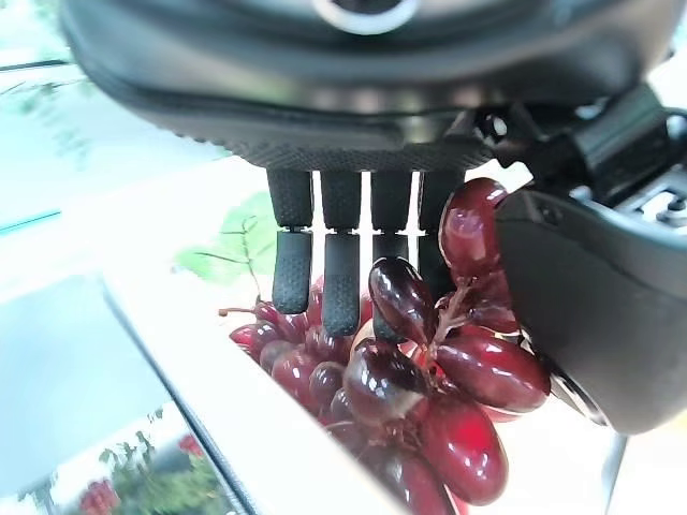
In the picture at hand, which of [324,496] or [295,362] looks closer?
[324,496]

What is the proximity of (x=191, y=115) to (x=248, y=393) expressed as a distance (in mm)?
76

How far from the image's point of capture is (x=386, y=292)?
0.10m

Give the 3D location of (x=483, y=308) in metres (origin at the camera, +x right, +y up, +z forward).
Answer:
(0.036, -0.011, 0.095)

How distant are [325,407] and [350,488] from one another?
33mm

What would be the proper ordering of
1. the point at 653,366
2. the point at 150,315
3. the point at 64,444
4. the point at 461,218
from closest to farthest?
the point at 653,366, the point at 461,218, the point at 150,315, the point at 64,444

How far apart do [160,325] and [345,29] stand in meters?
0.13

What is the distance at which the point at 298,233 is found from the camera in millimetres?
121

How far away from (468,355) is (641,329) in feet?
0.12

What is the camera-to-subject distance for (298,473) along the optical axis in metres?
0.09

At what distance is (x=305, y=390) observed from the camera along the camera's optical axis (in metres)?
0.12

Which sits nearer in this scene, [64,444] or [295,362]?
[295,362]

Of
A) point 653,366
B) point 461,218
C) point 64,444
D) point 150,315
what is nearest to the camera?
point 653,366

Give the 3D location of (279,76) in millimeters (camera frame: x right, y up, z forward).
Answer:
(-12, 27, 46)

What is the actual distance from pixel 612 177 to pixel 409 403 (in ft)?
0.22

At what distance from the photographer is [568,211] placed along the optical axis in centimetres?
5.9

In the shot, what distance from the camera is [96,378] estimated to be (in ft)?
0.88

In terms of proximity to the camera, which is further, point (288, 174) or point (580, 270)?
point (288, 174)

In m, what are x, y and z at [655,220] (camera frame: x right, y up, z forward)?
(0.049, 0.008, 0.054)

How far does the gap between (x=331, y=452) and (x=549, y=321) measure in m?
0.07

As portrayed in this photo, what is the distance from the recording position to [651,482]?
160 millimetres

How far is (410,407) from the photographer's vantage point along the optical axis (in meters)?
0.09

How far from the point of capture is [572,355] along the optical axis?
78mm
